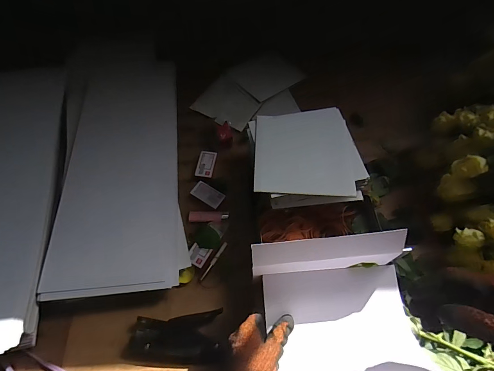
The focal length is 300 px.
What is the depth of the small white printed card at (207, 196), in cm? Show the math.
Opposite edges: (194, 186), (221, 203)
Actual size across the line of sight ≈ 6.5 cm
Apparent size = sqrt((221 - 194)^2 + (203 - 186)^2) = 32 px
Distance = focal length * actual size / apparent size = 300 * 6.5 / 32 = 60.9 cm
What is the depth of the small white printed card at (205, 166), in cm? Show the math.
Opposite edges: (209, 151), (202, 177)
Actual size across the line of sight ≈ 5.9 cm
Apparent size = sqrt((209 - 202)^2 + (177 - 151)^2) = 27 px
Distance = focal length * actual size / apparent size = 300 * 5.9 / 27 = 65.6 cm
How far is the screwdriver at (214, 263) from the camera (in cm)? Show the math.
Opposite edges: (226, 242), (200, 281)
Actual size across the line of sight ≈ 8.6 cm
Apparent size = sqrt((226 - 200)^2 + (281 - 242)^2) = 47 px
Distance = focal length * actual size / apparent size = 300 * 8.6 / 47 = 54.9 cm
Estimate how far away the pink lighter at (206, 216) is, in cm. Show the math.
Opposite edges: (188, 216), (229, 216)
Actual size across the line of sight ≈ 8.2 cm
Apparent size = 229 - 188 = 41 px
Distance = focal length * actual size / apparent size = 300 * 8.2 / 41 = 60.0 cm
